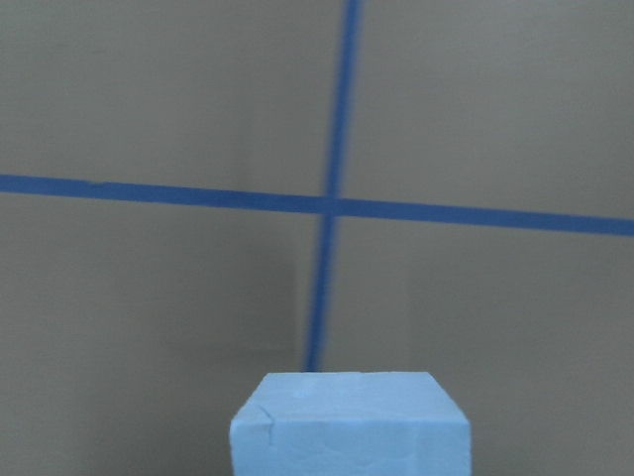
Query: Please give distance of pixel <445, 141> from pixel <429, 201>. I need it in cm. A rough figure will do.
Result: 4 cm
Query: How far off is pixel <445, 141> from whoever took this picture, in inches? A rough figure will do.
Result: 11 in
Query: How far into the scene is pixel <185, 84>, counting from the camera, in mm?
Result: 269 mm
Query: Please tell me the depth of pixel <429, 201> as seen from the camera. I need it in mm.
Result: 270 mm
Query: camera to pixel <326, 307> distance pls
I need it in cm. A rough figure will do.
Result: 26 cm
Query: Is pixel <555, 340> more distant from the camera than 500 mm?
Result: no
